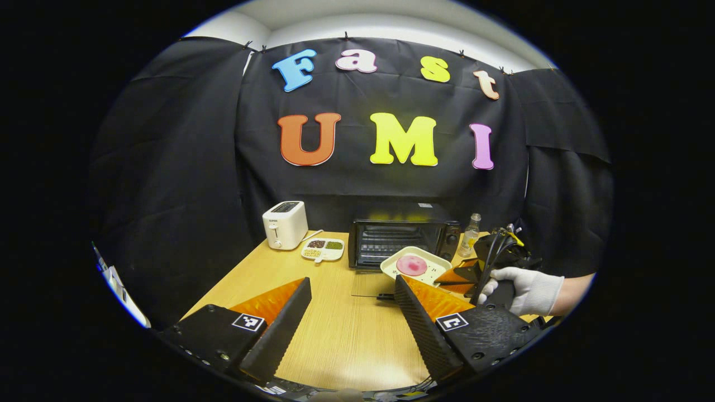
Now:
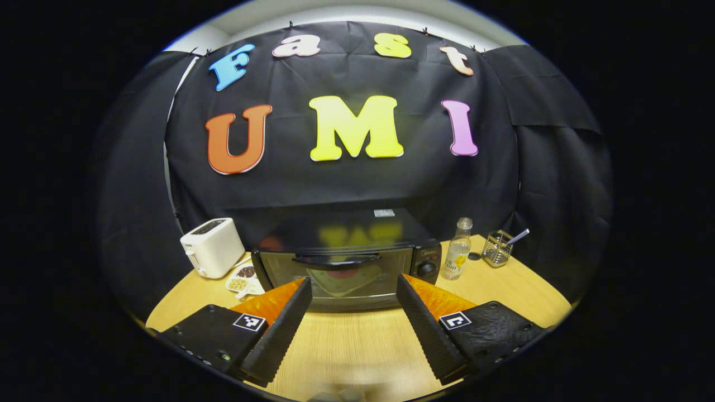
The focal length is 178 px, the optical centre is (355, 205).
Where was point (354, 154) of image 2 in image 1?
[402, 161]
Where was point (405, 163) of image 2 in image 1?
[438, 172]
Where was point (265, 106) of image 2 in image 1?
[335, 114]
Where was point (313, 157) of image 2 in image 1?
[372, 160]
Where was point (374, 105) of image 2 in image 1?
[419, 124]
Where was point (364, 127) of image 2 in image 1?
[411, 141]
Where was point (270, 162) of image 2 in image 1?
[336, 160]
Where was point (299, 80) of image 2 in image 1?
[361, 95]
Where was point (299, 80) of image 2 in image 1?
[361, 94]
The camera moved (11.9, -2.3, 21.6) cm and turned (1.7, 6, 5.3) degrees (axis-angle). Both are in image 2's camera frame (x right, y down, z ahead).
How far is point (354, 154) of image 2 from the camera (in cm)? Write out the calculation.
In image 1: (402, 161)
Lens distortion: too large to triangulate
Depth ≈ 59.6 cm
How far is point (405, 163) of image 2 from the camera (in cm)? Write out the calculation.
In image 1: (438, 172)
Lens distortion: too large to triangulate
Depth ≈ 61.5 cm
